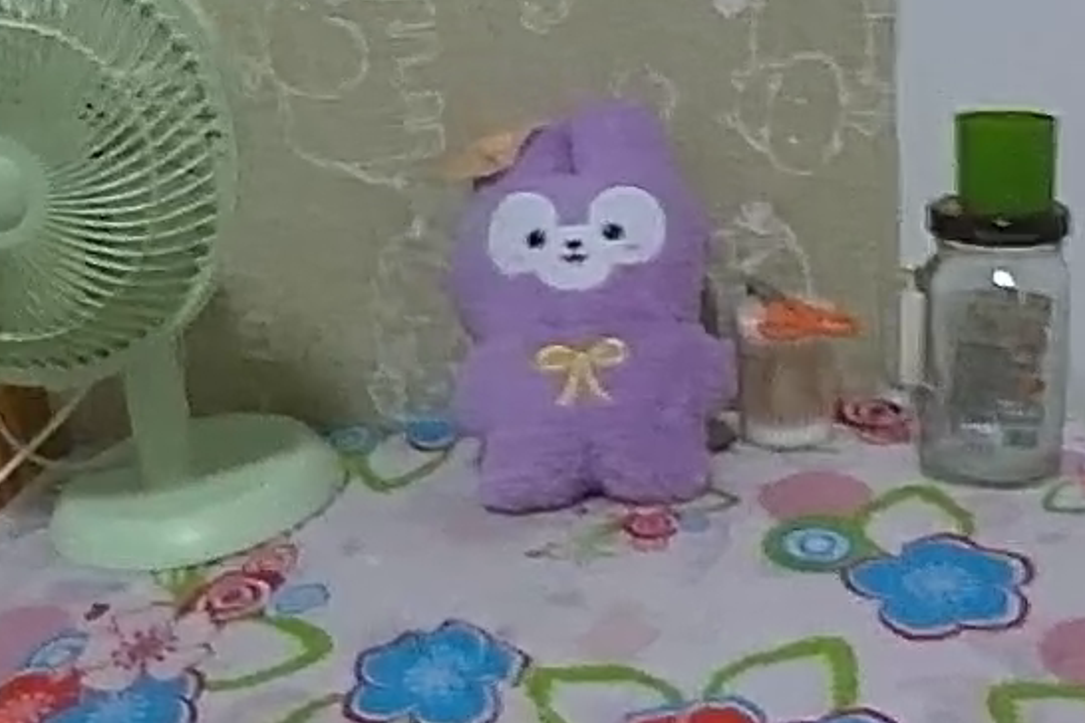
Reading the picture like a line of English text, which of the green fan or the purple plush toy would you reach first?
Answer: the green fan
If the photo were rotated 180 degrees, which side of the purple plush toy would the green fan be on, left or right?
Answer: right
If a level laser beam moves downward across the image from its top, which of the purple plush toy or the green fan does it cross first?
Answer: the green fan
